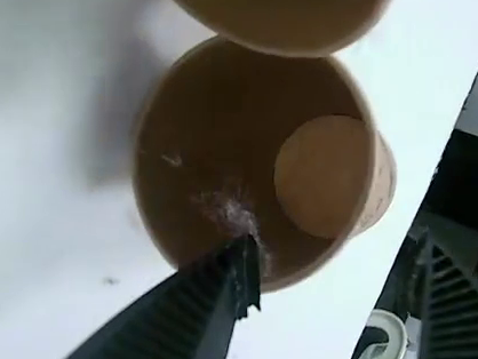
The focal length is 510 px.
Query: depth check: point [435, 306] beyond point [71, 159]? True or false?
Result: false
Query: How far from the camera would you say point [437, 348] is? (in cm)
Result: About 8.7 centimeters.
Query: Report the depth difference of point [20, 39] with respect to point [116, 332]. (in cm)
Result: About 3.5 centimeters.
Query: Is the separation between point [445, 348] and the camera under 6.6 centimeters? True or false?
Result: false
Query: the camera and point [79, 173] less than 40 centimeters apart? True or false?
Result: true
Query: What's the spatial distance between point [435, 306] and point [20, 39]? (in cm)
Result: About 11.3 centimeters apart.
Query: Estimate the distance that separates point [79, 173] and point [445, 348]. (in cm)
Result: roughly 11.4 centimeters
